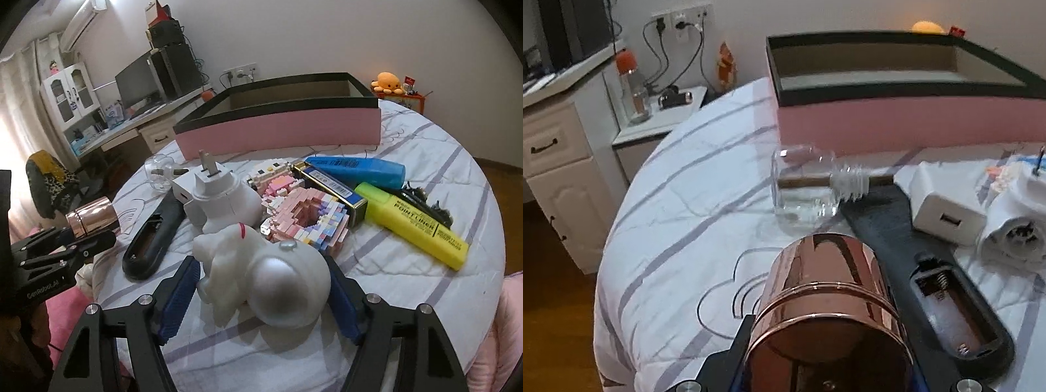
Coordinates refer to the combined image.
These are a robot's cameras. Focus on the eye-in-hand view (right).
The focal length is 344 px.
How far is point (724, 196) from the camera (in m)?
0.229
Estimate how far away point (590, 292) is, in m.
1.048
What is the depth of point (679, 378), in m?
0.135
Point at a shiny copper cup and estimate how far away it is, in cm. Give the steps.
Pixel: (830, 337)
Edges: (754, 324), (903, 342)
Size in pixels = √((903 - 754)² + (342 - 324)²) = 150 px
Physical size ≈ 3.8 cm
Distance = focal length × physical size / size in pixels = 344 × 3.8 / 150 = 8.7 cm
